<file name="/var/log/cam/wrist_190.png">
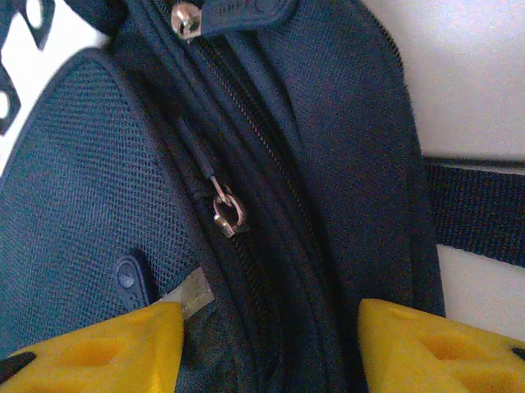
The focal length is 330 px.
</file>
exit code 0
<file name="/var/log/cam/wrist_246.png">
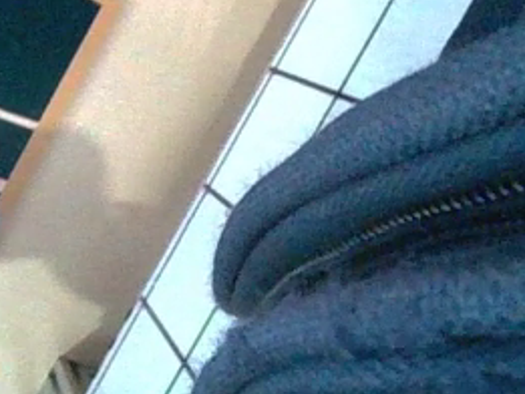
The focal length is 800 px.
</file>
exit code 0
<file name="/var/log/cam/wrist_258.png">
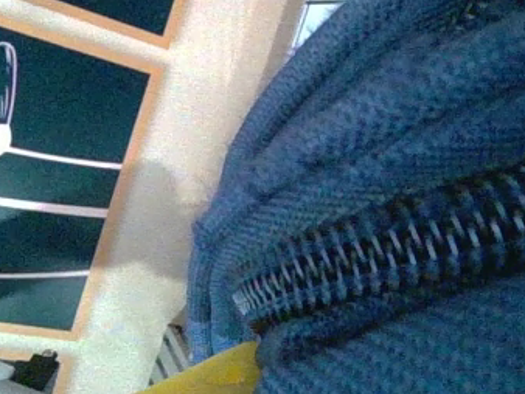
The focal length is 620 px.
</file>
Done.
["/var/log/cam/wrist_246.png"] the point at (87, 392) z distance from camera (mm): 621
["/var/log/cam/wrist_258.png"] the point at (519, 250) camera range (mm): 61
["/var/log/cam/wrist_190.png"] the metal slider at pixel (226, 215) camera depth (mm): 90
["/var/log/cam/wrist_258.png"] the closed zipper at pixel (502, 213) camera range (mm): 64
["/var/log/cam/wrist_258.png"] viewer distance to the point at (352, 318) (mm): 70
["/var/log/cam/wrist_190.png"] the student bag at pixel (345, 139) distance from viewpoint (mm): 92
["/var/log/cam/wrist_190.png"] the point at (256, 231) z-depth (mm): 97
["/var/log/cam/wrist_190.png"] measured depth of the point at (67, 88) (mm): 124
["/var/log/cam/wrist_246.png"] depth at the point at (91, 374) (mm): 685
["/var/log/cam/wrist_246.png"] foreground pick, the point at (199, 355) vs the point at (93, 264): point at (199, 355)
